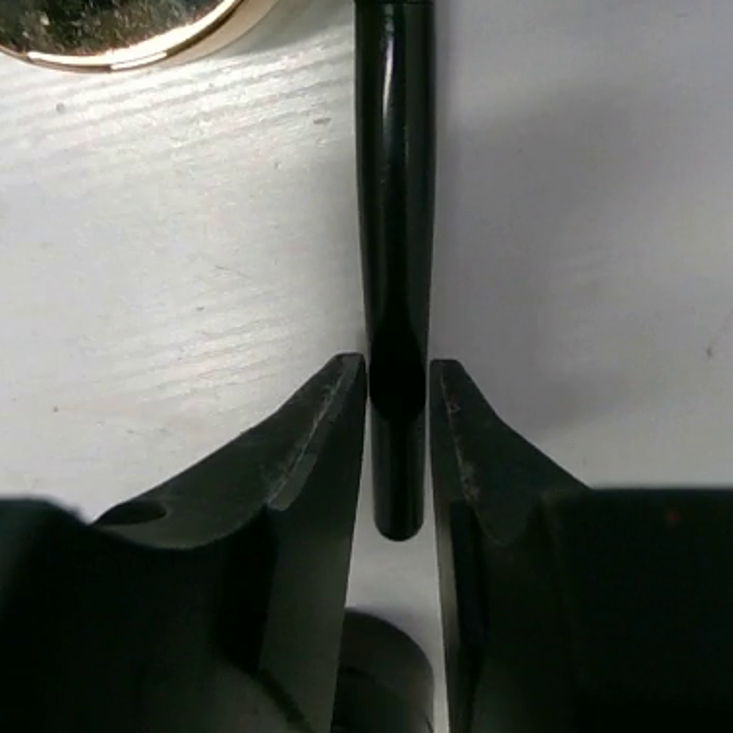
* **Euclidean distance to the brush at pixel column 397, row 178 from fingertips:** 3.9 centimeters.
